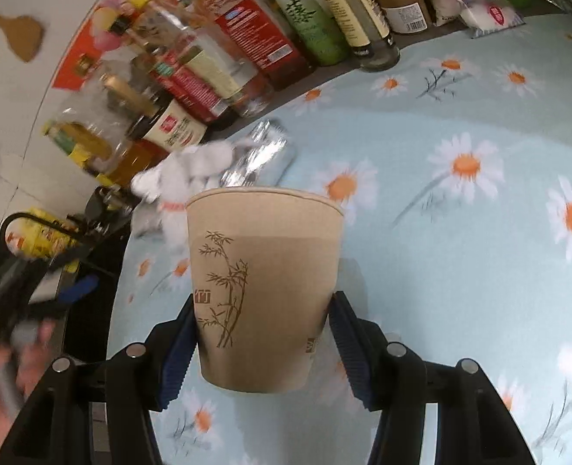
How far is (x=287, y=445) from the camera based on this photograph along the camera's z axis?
14.6 cm

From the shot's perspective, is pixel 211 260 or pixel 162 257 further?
pixel 162 257

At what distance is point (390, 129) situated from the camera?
0.21 metres

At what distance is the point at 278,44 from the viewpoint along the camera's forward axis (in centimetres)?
28.5

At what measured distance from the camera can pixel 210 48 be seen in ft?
0.86

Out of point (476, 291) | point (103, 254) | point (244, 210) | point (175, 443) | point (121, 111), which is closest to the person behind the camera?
point (244, 210)

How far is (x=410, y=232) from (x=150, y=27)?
0.41 m

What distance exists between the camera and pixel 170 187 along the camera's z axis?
0.23 metres

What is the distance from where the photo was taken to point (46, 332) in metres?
0.21

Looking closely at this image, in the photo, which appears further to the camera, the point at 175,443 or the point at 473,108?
the point at 175,443

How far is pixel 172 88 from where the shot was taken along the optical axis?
1.039ft

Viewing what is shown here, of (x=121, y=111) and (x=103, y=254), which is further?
(x=103, y=254)

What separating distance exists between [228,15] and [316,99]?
15.6 cm

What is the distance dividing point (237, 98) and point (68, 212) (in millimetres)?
741

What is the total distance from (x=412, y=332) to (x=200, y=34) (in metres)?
0.36

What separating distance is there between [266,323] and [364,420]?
10.8 centimetres

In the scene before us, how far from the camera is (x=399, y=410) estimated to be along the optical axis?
0.05 metres

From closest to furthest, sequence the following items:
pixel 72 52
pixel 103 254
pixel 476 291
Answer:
pixel 476 291 → pixel 72 52 → pixel 103 254

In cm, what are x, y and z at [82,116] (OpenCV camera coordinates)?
(-33.4, -19.7, 31.9)

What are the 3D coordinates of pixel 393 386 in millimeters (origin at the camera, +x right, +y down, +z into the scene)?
(32, 44, 63)

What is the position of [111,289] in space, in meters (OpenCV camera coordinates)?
(-0.546, 0.180, 0.701)

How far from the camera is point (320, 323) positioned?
0.11m
